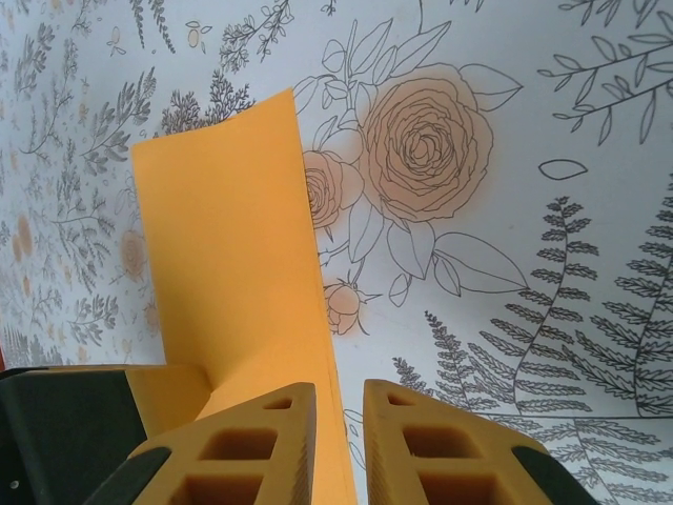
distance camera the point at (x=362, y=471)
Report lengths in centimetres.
Looks like 14 cm.
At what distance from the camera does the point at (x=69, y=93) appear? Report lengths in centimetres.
About 26 cm from the camera.
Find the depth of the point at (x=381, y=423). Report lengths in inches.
The camera is 3 in from the point at (x=381, y=423).
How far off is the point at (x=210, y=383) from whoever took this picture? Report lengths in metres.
It's about 0.19 m away.
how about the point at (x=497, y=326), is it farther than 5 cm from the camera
yes
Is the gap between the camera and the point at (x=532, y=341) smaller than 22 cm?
yes
